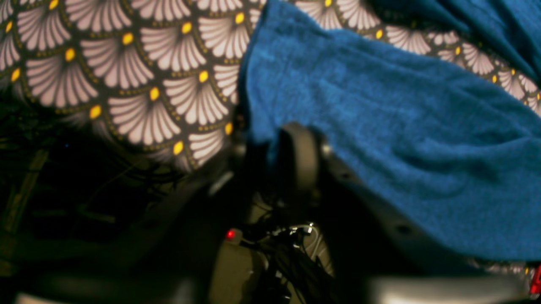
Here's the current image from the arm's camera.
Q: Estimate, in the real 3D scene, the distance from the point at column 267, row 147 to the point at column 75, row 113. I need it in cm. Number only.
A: 8.8
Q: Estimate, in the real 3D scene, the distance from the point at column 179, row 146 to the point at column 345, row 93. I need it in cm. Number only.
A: 9.7
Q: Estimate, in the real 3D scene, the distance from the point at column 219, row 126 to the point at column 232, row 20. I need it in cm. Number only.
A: 6.0
